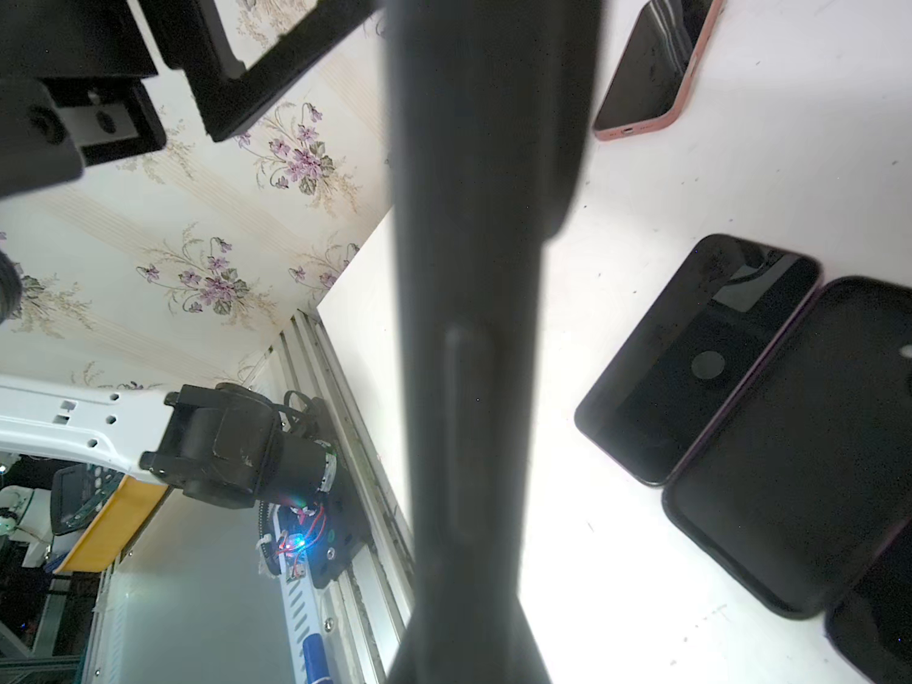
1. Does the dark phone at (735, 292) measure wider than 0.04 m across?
yep
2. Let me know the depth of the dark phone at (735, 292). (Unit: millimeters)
The camera is 242 mm from the dark phone at (735, 292).
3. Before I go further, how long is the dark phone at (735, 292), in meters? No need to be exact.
close to 0.15 m
